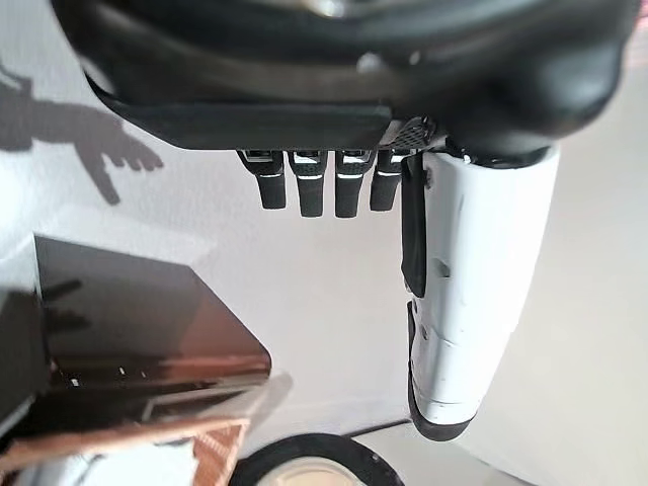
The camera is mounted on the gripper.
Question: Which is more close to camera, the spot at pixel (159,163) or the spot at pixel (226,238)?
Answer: the spot at pixel (159,163)

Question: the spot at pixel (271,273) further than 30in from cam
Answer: yes

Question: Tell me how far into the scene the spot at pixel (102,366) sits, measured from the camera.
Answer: 14.1in

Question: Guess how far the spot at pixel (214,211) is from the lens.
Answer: 31.6in

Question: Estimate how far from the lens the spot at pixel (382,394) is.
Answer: 65.5in

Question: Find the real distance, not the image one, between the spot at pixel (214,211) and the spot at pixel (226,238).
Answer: 3.1in

